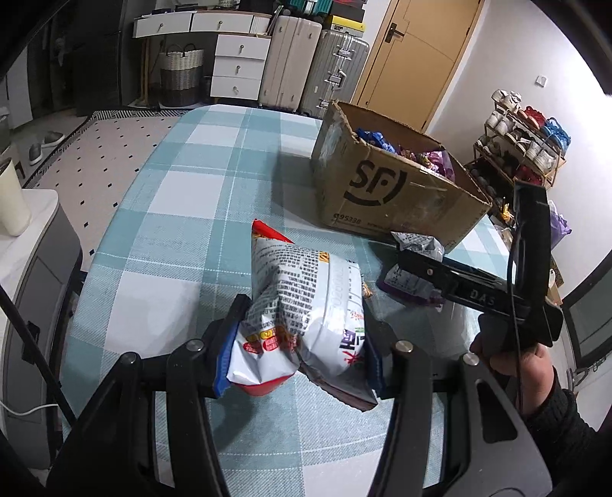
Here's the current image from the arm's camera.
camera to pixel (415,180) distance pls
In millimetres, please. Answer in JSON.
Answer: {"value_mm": 234}
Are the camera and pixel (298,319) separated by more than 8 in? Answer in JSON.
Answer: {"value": false}
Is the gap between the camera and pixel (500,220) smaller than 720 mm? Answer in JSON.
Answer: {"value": false}
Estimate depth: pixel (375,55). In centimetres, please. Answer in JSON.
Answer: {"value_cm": 170.3}
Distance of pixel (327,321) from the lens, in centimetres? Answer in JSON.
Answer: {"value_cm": 8.3}
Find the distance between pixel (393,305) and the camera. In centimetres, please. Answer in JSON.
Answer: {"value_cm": 25.3}
